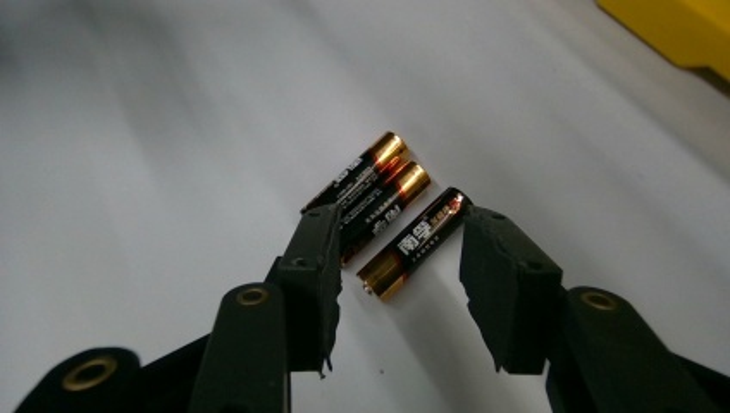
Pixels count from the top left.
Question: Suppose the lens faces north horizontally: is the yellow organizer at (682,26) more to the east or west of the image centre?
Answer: East

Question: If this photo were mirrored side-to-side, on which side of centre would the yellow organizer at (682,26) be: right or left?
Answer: Left

